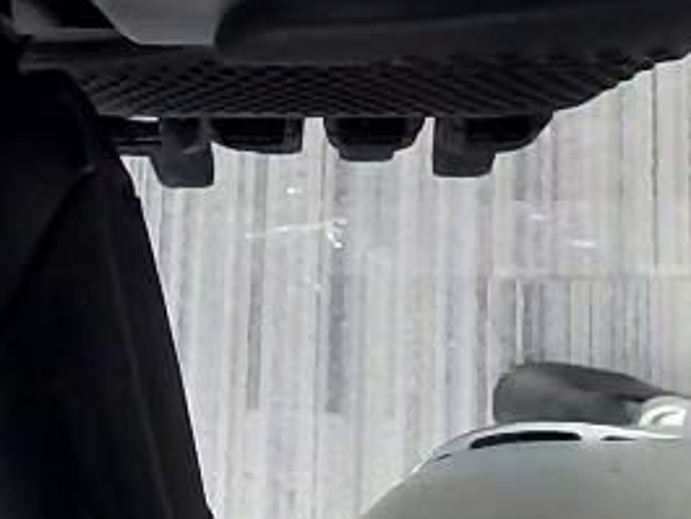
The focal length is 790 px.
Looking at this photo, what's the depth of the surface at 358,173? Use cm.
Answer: I'd say 61.6 centimeters.
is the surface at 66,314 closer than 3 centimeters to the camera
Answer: No.
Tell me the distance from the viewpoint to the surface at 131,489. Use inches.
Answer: That's 2.3 inches.
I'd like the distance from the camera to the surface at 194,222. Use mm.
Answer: That's 637 millimeters.
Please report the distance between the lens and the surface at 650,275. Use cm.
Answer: It's roughly 57.0 centimeters from the lens.
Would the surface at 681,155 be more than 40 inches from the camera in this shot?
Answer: No.
